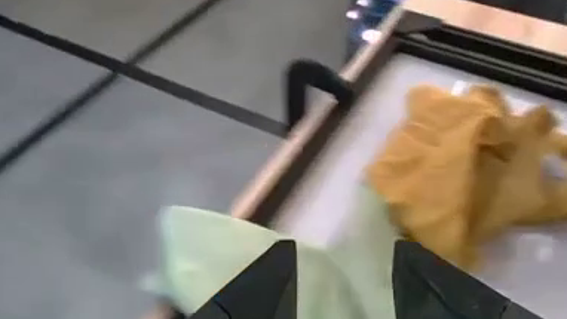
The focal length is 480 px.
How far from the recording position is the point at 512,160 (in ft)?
1.418

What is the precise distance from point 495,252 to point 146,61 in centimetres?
200.3

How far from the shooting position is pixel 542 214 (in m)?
0.448

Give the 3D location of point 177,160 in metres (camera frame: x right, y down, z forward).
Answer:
(-0.380, 0.007, 1.754)

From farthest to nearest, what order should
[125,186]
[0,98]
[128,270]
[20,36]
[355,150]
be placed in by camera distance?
[20,36]
[0,98]
[125,186]
[128,270]
[355,150]

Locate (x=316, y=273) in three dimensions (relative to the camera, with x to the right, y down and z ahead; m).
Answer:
(0.028, 0.095, 0.395)

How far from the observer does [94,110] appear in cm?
197.1

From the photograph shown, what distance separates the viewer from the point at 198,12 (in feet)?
8.090

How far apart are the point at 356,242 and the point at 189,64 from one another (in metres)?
1.899

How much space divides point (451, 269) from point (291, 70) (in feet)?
1.743

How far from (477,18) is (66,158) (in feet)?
5.077

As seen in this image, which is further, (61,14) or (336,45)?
(61,14)

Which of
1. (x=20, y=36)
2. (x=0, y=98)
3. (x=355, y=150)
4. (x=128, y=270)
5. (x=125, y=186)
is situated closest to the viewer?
(x=355, y=150)

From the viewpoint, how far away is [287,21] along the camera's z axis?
2372 mm

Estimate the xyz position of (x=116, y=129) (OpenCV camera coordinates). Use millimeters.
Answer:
(-640, -112, 1886)

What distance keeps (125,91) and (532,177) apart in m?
1.872

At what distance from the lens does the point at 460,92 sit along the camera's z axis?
1.996 ft

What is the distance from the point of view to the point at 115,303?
1377 millimetres

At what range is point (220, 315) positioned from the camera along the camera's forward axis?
0.069m

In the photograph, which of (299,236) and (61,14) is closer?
(299,236)

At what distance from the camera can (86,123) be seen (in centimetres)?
192.2

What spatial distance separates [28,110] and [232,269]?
75.21 inches
